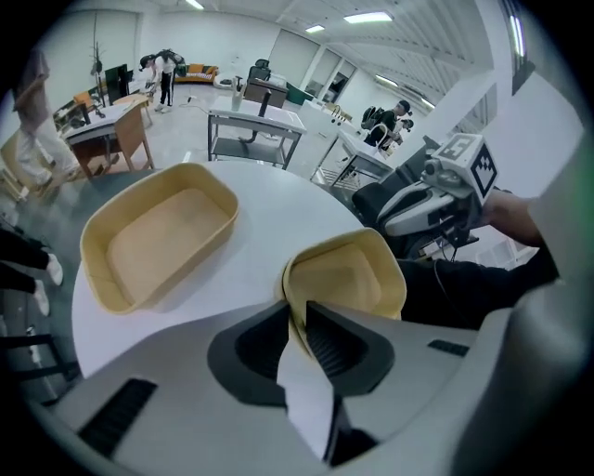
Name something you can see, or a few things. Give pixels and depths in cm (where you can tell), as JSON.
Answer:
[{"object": "tan container", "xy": [345, 280]}, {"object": "round white table", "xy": [269, 214], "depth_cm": 21.5}]

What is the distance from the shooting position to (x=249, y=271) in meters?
0.165

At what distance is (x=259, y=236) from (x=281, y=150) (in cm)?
137.7

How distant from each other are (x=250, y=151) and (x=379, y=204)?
1108mm

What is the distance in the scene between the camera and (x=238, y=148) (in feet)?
3.463

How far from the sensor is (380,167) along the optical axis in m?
1.365

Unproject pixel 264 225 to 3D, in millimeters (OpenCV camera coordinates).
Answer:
(-44, -15, 203)

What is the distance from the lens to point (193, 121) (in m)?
1.671

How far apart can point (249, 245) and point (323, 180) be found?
2.004m

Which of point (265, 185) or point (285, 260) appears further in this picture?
point (265, 185)

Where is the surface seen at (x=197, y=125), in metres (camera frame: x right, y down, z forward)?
(-1.602, -1.812, 1.659)

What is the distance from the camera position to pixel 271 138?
81.76 inches

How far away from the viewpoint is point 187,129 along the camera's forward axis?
153.6 cm

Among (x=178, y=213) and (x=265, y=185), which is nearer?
(x=178, y=213)

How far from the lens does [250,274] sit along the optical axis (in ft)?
0.536

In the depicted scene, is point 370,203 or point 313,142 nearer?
point 370,203

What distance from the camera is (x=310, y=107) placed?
8.588 feet

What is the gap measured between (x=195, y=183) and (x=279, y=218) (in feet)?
0.457
